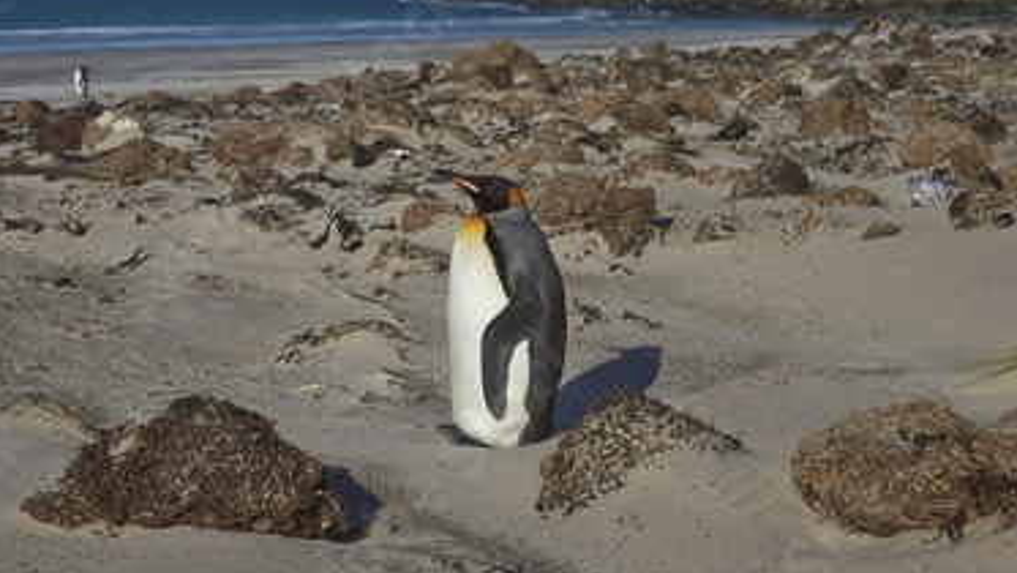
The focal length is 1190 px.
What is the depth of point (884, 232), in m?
9.352
